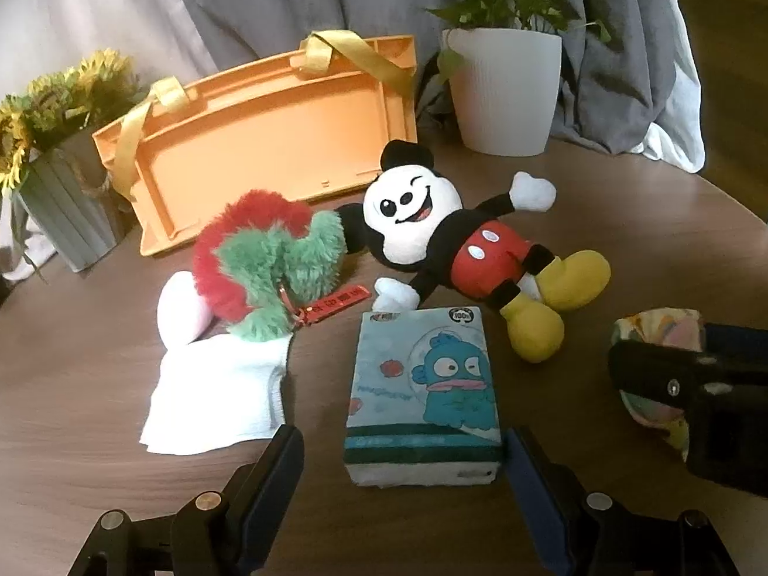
Q1. Does moving the orange bin seen at <268, 126> to the image centre require increasing its x-coordinate?
[A] yes
[B] no
A1. A

Q2. If the camera fired its flash, would the mouse plush catch more of that light than the tissue pack?
[A] yes
[B] no
A2. B

Q3. With depth measured from the camera, does `depth(the tissue pack) < depth(the mouse plush)` hold?
[A] no
[B] yes
A3. B

